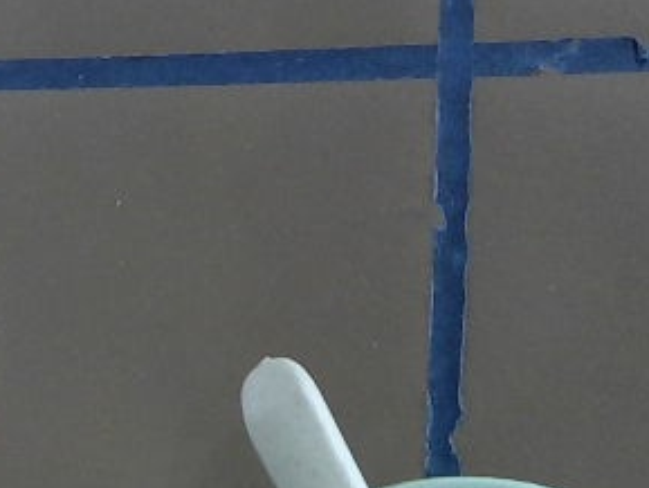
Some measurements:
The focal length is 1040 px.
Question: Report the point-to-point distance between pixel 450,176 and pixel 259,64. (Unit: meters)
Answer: Roughly 0.066 m.

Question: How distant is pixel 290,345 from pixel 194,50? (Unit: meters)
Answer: I'd say 0.093 m.

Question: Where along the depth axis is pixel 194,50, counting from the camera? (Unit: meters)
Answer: I'd estimate 0.310 m.

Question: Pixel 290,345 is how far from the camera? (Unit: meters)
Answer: Somewhere near 0.290 m.

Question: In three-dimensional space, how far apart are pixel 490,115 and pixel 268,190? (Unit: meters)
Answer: About 0.066 m, straight-line.

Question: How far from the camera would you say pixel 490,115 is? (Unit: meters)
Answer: 0.285 m or so.

